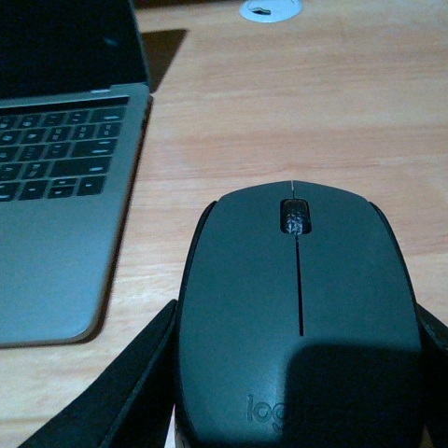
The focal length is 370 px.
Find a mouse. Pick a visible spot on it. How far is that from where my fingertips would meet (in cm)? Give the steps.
Where the fingertips would meet: at (283, 311), depth ≈ 10.0 cm
Mouse: at (298, 355), depth ≈ 7.5 cm
Ahead = object depth - fingertip depth = 7.5 - 10.0 = -2.5 cm
Right of the fingertips ≈ 0.1 cm
Down from the fingertips ≈ 0.3 cm
Distance = √(ahead² + right² + down²) = √((-2.5)² + 0.1² + 0.3²) = 2.5 cm
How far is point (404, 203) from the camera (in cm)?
21.7
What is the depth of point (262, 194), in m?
0.108
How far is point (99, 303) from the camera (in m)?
0.185
